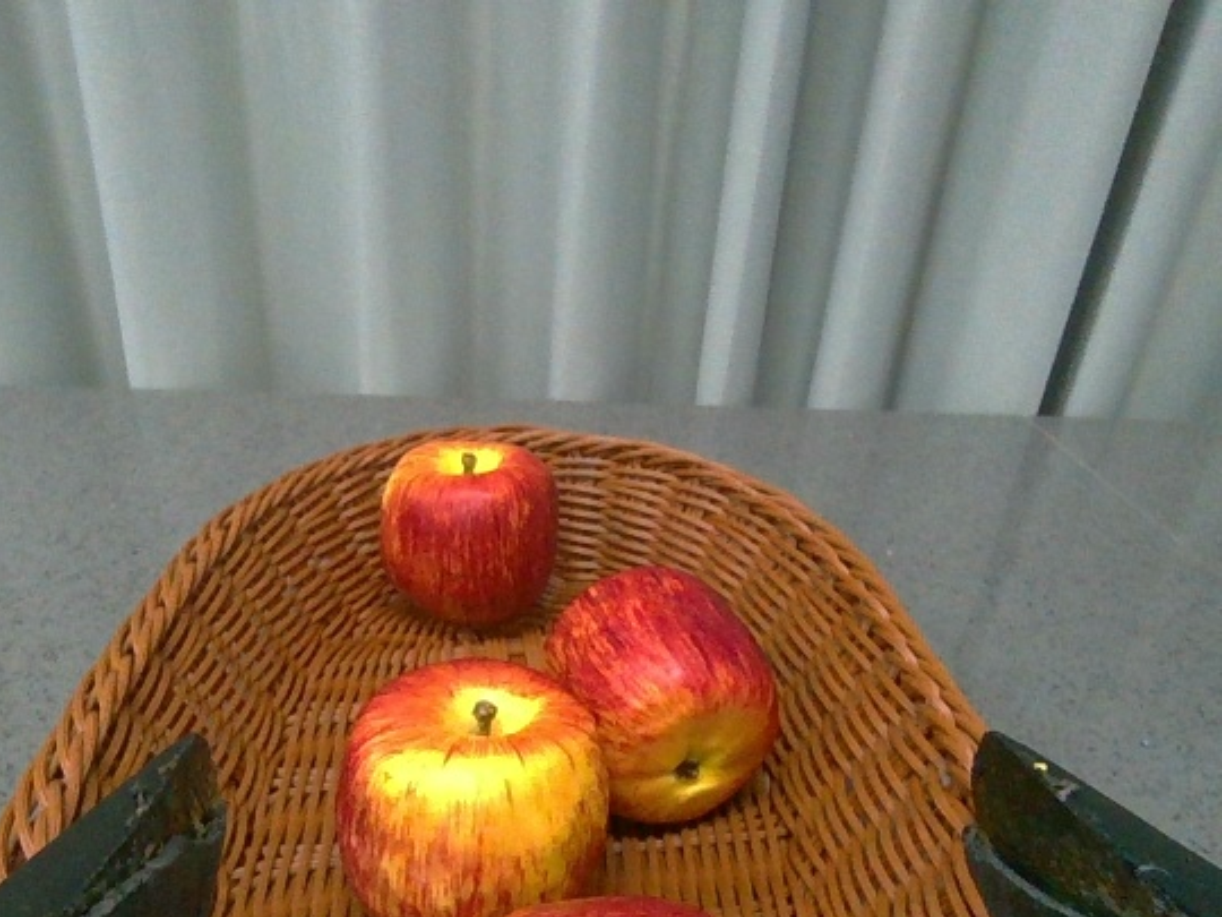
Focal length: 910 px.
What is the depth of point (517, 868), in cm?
20.5
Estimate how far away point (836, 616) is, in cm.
29.7
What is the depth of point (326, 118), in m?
0.561
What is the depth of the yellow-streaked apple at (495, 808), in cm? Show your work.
True size: about 6.6 cm
Endpoints: (338, 808), (607, 808)
Size in pixels = 607 - 338 = 269 px
Depth = focal length * true size / size in pixels = 910 * 6.6 / 269 = 22.3 cm
